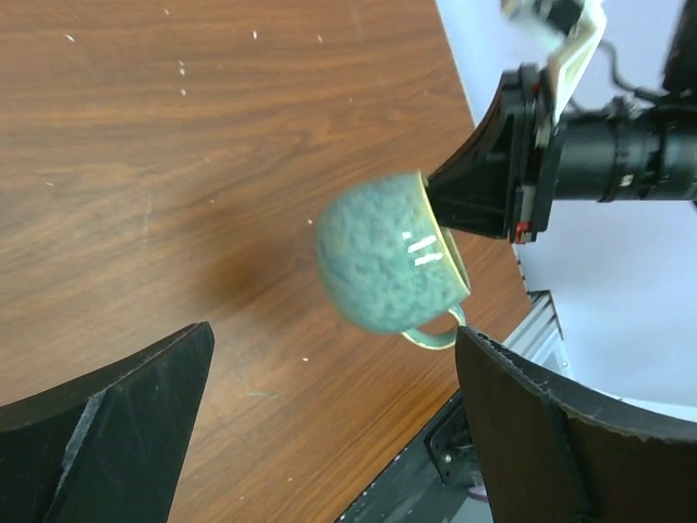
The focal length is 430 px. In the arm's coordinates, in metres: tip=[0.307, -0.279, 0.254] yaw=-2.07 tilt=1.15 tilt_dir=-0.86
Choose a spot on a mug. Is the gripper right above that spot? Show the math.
Mug: pixel (390, 267)
Spot straight below the gripper: (150, 339)
Error right in the picture: about 0.083 m
Error up in the picture: about 0.042 m
Picture right, in the arm's axes = (cos(yaw), sin(yaw)) = (cos(-2.07), sin(-2.07)) = (-0.479, -0.878)
Picture up, in the arm's axes = (-sin(yaw), cos(yaw)) = (0.878, -0.479)
Move = error right * picture right + error up * picture up = 0.083 * (-0.479, -0.878) + 0.042 * (0.878, -0.479) = (-0.003, -0.093) m
Target = tip + move = (0.307, -0.279) + (-0.003, -0.093) = (0.304, -0.372) m
Length of the move = sqrt((-0.003)^2 + (-0.093)^2) = 0.093 m
Lined up (within 0.02 m)? 0.093 >= 0.02, so no
